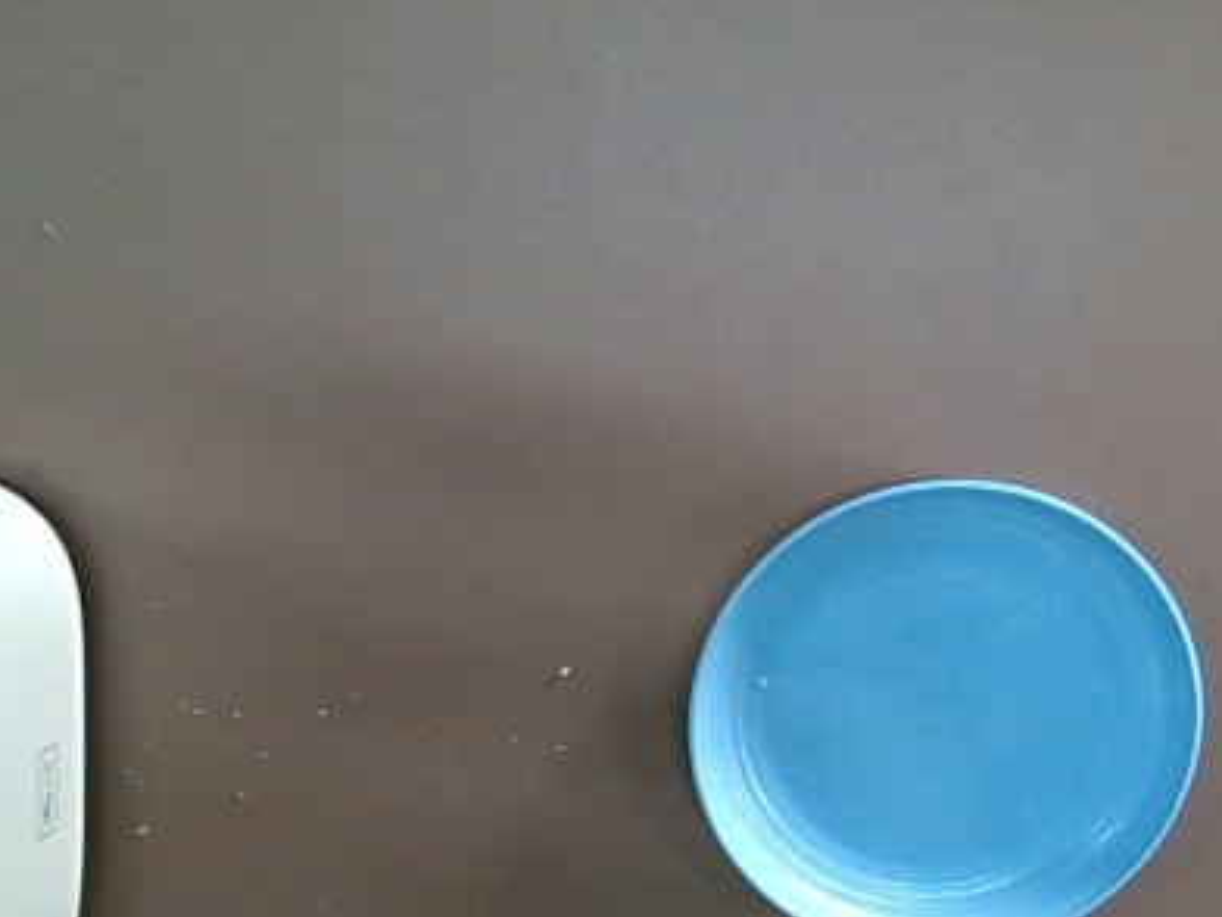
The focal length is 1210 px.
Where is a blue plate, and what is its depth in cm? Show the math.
Position in the image: (949, 687)
Opposite edges: (690, 718), (1201, 718)
Span in pixels = 1201 - 690 = 511 px
Physical span ≈ 19.8 cm
Depth = focal length · physical span / span in pixels = 1210 · 19.8 / 511 = 46.9 cm
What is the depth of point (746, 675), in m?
0.483
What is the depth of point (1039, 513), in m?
0.451
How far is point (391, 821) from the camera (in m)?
0.518
